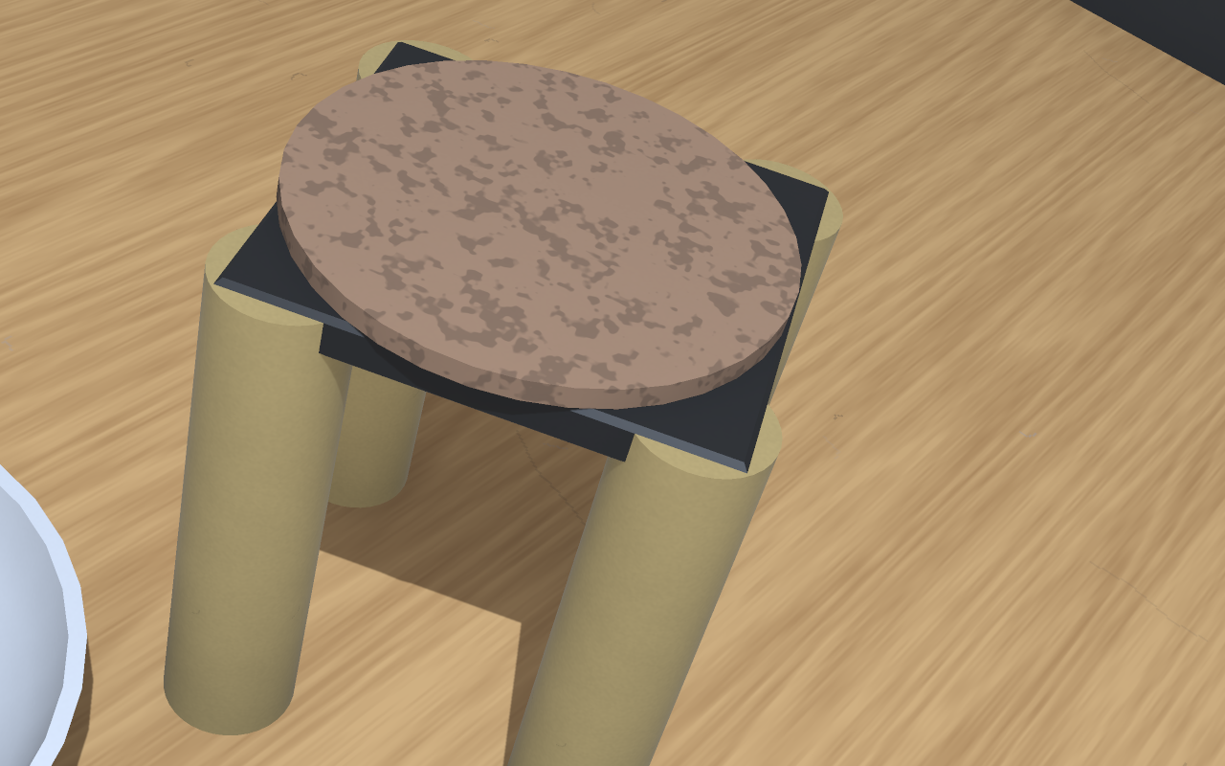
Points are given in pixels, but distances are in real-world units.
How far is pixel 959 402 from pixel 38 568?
0.785 feet

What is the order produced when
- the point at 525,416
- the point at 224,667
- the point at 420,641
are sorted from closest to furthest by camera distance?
the point at 525,416 < the point at 224,667 < the point at 420,641

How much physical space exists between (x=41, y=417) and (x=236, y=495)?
10.8 cm

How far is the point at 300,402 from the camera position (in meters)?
0.265

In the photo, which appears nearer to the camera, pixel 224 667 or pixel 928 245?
pixel 224 667

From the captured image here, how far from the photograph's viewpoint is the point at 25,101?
446mm

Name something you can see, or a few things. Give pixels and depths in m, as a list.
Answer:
- coaster (537, 234): 0.276 m

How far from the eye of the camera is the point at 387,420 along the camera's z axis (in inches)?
13.89

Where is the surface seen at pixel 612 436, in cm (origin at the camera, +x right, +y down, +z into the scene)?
(0.0, 0.8, 25.5)

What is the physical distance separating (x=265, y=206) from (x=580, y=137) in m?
0.161

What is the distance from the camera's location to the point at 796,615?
375 mm

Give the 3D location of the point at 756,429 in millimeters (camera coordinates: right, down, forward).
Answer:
(22, 7, 260)

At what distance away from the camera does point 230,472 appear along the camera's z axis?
27.4 cm

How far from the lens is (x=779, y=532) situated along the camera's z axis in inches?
15.47

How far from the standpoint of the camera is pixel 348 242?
0.864ft

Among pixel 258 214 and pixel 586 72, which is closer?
pixel 258 214

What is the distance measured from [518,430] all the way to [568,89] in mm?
109

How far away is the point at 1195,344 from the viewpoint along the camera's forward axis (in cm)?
49.0
